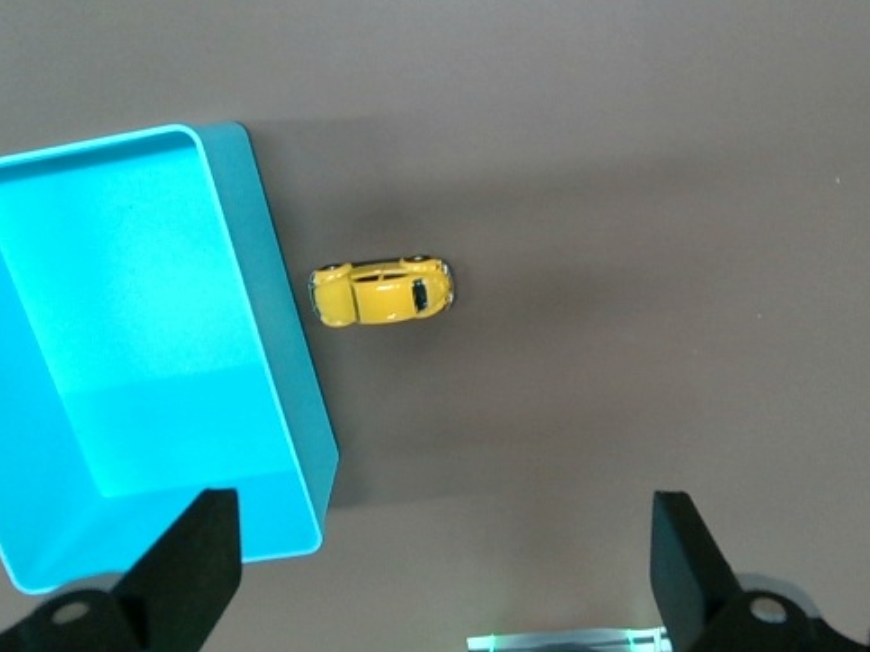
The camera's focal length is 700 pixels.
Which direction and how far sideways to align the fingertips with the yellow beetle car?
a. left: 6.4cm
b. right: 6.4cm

a.

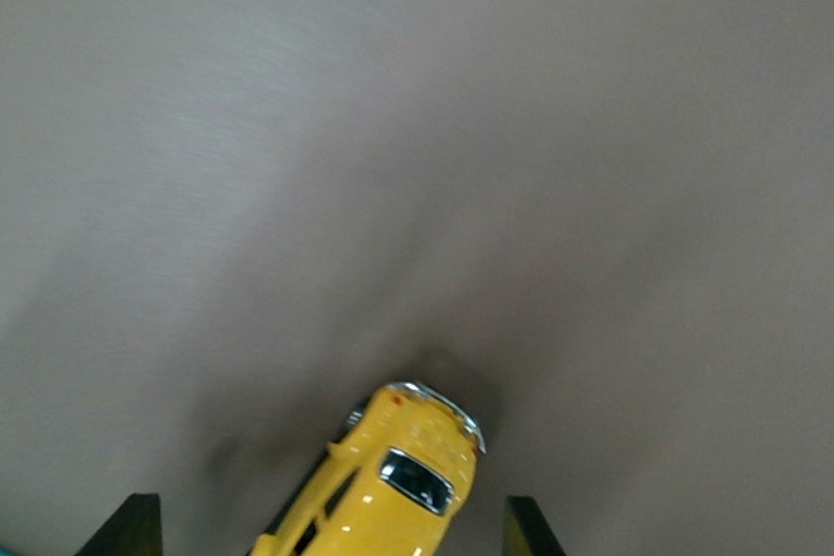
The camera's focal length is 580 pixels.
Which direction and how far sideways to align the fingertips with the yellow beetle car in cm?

right: 0.8cm

